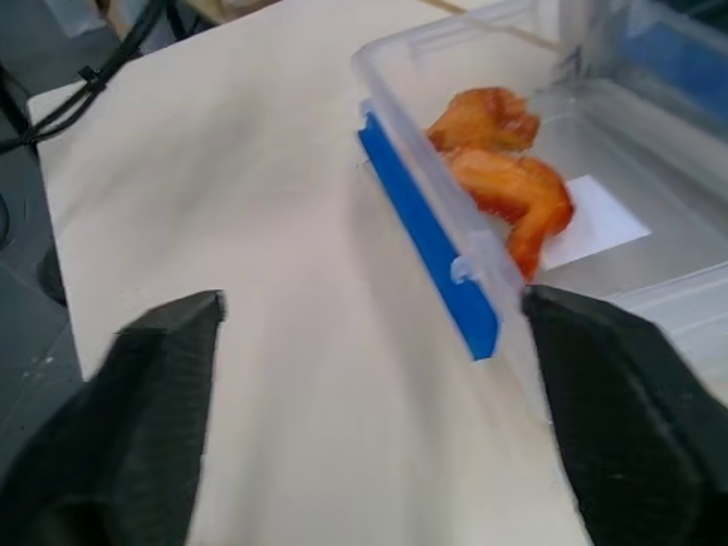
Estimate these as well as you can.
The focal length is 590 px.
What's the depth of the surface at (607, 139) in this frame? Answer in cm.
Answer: about 34.2 centimeters
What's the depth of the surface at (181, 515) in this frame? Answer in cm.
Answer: about 7.5 centimeters
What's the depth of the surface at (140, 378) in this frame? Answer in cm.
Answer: about 7.0 centimeters
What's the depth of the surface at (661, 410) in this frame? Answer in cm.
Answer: about 6.4 centimeters
